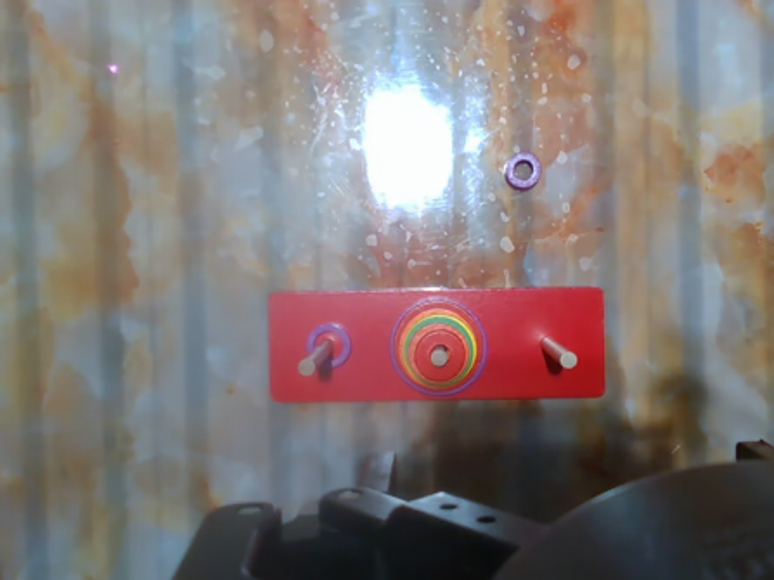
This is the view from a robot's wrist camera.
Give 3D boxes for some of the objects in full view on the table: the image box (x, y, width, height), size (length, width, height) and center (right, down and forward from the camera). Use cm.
1. red peg board: [268, 287, 336, 116]; [17.7, 5.8, 6.7]; [2.5, 3.1, 39.5] cm

